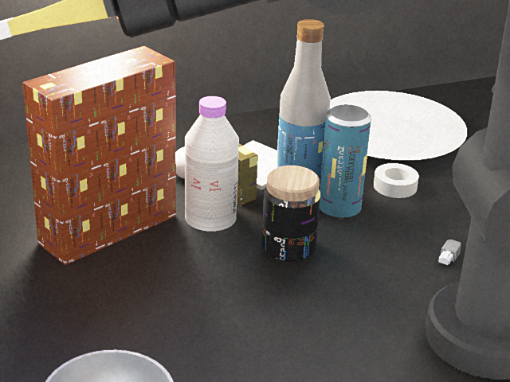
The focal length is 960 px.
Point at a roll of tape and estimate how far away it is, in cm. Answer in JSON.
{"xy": [396, 181], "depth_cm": 122.3}
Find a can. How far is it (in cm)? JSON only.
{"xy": [344, 161], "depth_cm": 112.9}
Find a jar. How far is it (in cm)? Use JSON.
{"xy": [291, 213], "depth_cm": 105.5}
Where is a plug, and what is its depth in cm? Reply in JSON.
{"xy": [449, 251], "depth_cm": 110.1}
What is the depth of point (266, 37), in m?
1.397
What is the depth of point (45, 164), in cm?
102.5
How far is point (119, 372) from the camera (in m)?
0.882
